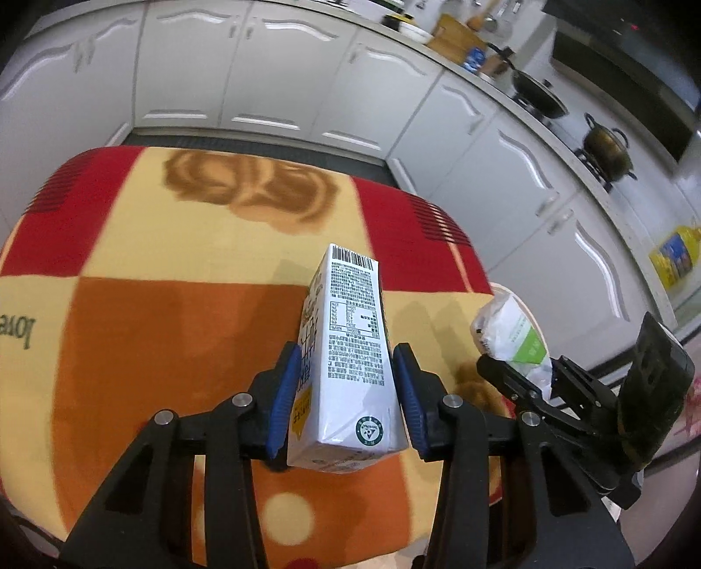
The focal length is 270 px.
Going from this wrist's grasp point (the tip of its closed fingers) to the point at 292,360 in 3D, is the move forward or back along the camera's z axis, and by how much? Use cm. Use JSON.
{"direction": "back", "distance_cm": 2.8}

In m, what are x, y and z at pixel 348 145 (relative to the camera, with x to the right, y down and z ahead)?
(0.012, -0.745, 1.296)

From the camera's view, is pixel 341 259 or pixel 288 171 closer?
pixel 341 259

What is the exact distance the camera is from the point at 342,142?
1275mm

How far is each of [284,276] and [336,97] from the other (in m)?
1.201

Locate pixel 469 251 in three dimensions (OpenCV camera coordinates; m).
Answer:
(0.174, -0.049, 0.351)

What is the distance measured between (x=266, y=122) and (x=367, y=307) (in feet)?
4.243

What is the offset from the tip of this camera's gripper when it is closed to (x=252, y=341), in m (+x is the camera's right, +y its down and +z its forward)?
(-0.064, 0.003, 0.043)

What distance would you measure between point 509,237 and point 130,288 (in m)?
0.944

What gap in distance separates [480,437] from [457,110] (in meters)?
1.253

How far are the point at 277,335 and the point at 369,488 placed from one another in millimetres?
128

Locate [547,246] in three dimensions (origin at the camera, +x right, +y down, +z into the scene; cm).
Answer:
(60.2, -12.0, 63.6)

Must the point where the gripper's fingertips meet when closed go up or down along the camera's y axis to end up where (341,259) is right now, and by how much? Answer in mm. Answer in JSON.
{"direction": "up", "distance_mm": 50}

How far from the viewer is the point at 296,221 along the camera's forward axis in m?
0.247

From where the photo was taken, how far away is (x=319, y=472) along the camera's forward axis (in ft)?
0.468

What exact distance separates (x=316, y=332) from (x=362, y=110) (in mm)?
1341

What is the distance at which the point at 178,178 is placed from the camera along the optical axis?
0.218 metres

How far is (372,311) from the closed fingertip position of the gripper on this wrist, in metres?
0.026

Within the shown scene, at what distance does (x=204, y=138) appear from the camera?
1.033 m

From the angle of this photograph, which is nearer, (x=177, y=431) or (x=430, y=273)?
(x=177, y=431)

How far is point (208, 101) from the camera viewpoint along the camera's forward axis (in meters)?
0.883

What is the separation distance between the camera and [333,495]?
0.136 m

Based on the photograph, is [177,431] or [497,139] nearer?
[177,431]

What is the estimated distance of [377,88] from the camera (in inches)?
40.10

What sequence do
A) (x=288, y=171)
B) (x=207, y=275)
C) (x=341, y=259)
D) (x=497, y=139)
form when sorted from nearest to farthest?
(x=341, y=259) < (x=207, y=275) < (x=288, y=171) < (x=497, y=139)

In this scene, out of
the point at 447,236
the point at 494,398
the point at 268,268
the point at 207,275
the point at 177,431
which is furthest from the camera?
the point at 447,236

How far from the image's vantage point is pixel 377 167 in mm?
1439
